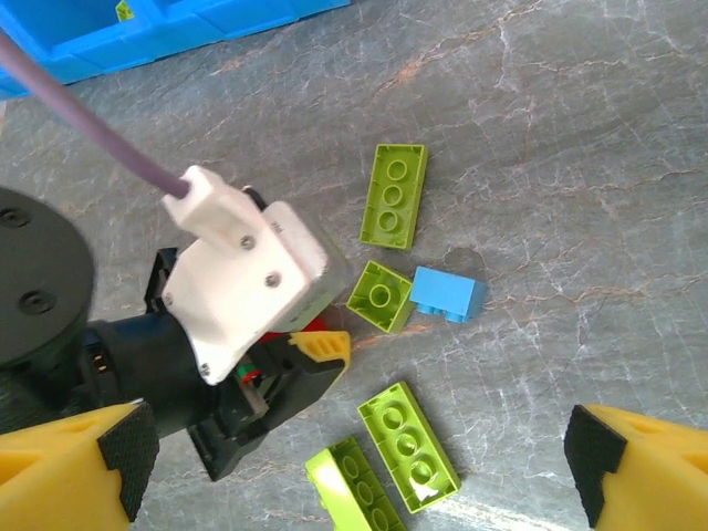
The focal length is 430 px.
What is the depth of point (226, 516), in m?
0.306
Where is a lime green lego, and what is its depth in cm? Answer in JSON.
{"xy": [416, 461], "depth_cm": 23.8}
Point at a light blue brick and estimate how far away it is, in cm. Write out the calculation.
Location: (450, 295)
Opposite edges: (443, 313), (452, 275)
Apparent size = √((452 − 443)² + (313 − 275)²) = 39 px
Physical size ≈ 2.1 cm
Distance from the camera = focal length × physical size / apparent size = 430 × 2.1 / 39 = 23.2 cm
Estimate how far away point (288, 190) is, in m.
0.318
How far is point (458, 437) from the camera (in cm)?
24.1
